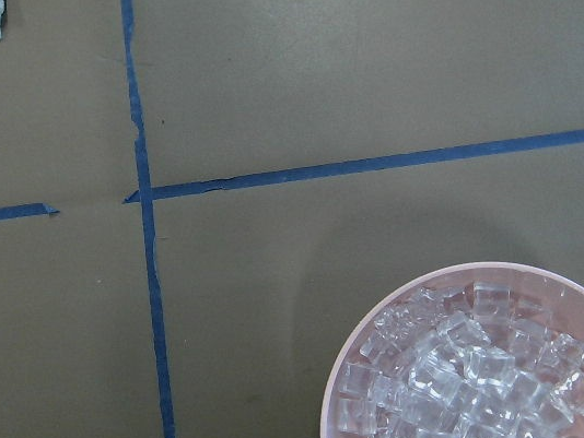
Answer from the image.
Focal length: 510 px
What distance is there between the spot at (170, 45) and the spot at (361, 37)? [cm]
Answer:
16 cm
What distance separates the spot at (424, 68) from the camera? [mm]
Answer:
412 mm
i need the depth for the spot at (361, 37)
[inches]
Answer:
16 in
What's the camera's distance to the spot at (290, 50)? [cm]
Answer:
42 cm
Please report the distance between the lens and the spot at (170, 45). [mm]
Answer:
417 mm
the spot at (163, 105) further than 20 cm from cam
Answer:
Yep
